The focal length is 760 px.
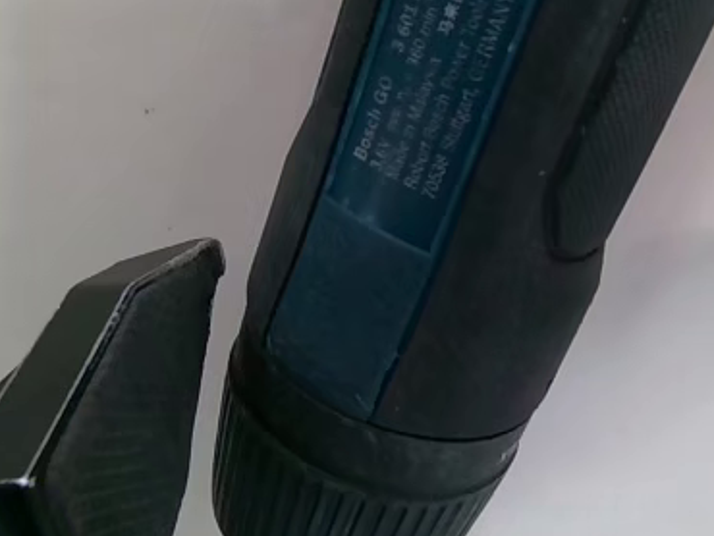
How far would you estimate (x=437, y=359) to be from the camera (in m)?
0.08

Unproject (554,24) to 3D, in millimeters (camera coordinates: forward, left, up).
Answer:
(63, -17, 21)

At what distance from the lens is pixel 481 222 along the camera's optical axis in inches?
2.82

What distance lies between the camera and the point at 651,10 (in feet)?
0.21

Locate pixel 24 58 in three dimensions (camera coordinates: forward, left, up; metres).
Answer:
(0.114, 0.049, 0.031)

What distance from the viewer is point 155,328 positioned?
8.2 cm

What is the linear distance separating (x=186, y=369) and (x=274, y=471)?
16 millimetres

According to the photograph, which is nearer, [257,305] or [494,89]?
[494,89]

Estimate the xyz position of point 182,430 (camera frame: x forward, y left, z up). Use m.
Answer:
(0.092, 0.020, -0.019)

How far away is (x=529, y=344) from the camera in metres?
0.08

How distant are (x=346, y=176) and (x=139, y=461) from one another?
3.5 cm

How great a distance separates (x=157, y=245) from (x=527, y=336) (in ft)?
0.21

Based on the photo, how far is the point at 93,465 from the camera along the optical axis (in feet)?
0.23

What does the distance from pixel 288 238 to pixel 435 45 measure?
0.03 m

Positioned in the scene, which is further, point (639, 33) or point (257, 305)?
point (257, 305)

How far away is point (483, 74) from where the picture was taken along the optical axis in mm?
66

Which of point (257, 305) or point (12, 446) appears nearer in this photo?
point (12, 446)

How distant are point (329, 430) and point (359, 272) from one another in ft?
0.07

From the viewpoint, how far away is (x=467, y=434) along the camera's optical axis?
85mm

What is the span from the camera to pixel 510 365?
0.08 meters
